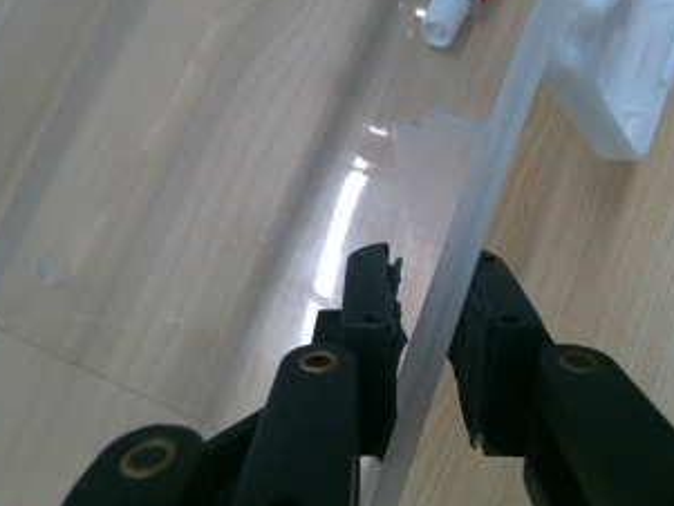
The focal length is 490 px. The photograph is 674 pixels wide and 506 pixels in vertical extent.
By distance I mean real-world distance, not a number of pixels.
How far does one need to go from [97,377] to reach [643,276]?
0.680 ft

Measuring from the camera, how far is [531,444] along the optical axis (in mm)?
74

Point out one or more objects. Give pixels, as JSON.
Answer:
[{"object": "white latch", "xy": [632, 66]}, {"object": "thin clear wall", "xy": [480, 200]}]

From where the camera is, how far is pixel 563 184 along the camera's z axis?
17.8cm

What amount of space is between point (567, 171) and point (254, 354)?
13.7 centimetres

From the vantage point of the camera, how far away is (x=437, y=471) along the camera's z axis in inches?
6.64

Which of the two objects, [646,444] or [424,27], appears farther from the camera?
[424,27]

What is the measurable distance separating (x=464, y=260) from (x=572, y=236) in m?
0.11

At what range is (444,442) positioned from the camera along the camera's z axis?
0.559 ft

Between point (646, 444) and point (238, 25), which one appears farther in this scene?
point (238, 25)

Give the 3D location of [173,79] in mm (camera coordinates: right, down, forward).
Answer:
(-69, -74, 212)

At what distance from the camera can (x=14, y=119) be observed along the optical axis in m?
0.22

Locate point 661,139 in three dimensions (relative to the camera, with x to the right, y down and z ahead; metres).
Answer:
(0.123, -0.043, 0.174)

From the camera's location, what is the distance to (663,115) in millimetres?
176

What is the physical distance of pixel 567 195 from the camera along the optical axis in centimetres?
17.7

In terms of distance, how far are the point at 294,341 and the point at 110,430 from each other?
76 mm

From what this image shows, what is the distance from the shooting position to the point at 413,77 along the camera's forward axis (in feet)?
0.64
